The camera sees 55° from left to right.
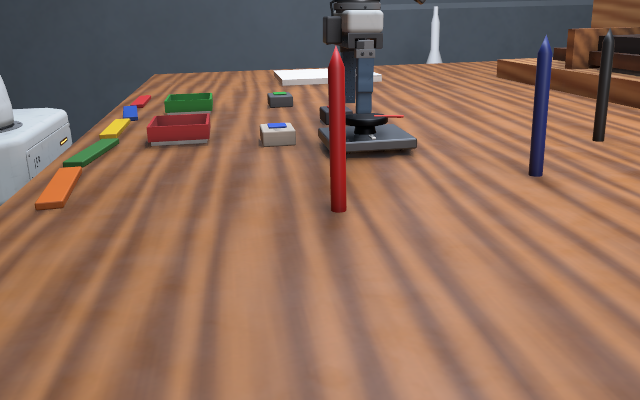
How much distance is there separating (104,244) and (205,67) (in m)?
3.05

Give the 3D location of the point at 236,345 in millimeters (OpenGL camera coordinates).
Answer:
(-50, -87, -367)

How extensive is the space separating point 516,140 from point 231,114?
1.874 ft

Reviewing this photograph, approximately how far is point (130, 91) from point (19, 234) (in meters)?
3.03

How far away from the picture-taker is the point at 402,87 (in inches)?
62.77

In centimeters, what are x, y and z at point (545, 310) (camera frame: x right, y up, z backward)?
(14.7, -7.2, -39.9)

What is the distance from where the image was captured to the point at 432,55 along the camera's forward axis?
10.623 ft

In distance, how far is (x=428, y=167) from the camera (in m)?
0.77

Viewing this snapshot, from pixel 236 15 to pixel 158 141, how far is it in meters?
2.64

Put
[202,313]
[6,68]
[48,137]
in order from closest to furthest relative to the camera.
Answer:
[202,313] < [48,137] < [6,68]

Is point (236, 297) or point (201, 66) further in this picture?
point (201, 66)

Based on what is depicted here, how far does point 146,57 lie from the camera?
3.39 meters

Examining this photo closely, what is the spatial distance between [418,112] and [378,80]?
0.56m

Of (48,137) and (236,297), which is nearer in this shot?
(236,297)

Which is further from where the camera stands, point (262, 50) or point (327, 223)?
point (262, 50)

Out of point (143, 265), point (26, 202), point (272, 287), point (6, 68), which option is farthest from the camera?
point (6, 68)

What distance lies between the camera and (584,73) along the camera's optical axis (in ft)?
4.39

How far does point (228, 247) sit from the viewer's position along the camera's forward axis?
0.52 metres

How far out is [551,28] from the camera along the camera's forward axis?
3689mm

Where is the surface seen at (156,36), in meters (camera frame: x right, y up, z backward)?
(-0.895, 0.895, -3.364)

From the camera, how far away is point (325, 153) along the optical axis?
34.04 inches

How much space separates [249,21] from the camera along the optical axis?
341.6 cm

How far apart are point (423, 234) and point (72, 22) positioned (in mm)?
3234
